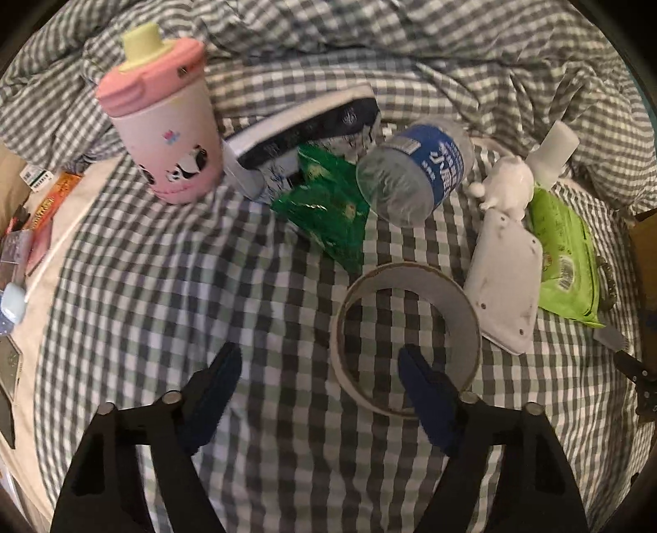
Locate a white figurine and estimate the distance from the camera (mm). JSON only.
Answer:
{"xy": [507, 184], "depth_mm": 159}

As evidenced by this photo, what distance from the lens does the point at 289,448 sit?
0.380 ft

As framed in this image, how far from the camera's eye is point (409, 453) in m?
0.115

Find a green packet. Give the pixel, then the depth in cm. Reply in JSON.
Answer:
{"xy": [328, 209], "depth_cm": 15.8}

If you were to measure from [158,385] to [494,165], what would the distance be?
32.2 cm

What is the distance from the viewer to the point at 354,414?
0.126 meters

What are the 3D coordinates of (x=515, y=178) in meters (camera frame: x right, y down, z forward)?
(0.171, -0.090, 0.158)

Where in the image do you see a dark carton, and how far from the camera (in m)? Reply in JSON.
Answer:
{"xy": [296, 127], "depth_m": 0.140}

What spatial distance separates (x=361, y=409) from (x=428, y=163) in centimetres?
15.0

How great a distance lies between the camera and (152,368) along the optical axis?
13.4 cm

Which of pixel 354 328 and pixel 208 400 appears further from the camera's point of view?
pixel 354 328

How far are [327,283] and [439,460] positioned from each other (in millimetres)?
134

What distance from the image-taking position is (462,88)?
17.9 centimetres

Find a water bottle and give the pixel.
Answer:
(415, 172)

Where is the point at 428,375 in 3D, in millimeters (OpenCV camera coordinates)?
(40, 35, 82)

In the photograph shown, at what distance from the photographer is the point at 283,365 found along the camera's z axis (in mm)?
137

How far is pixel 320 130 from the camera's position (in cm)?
15.4

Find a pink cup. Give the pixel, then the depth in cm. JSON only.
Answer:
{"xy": [164, 119], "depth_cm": 11.9}

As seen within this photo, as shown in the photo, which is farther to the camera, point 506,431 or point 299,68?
point 299,68

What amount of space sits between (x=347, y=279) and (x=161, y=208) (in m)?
0.180

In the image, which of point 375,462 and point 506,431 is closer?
point 506,431

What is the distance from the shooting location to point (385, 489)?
10.8 cm
